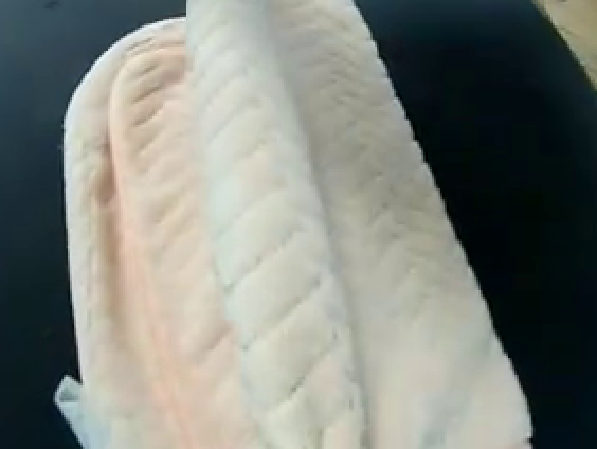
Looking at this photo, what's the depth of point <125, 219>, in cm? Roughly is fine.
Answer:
I'd say 22 cm.
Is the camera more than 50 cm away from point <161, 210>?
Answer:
no
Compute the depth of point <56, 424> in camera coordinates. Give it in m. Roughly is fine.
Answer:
Maybe 0.19 m.
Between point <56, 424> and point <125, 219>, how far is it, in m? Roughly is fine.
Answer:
approx 0.11 m
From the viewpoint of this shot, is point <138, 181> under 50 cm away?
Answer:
yes
